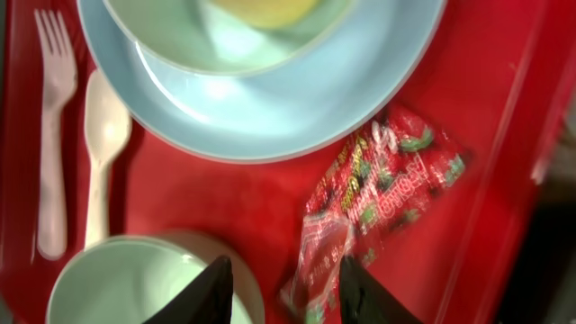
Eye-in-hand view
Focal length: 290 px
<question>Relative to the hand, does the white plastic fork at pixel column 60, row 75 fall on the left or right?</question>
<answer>Measured against the claw, the white plastic fork at pixel column 60, row 75 lies left.</answer>
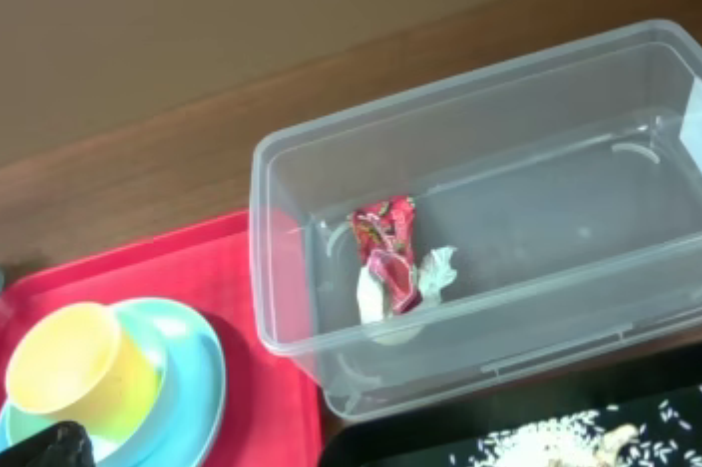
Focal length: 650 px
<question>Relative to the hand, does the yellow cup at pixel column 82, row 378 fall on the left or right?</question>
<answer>Measured against the claw, the yellow cup at pixel column 82, row 378 lies left.</answer>
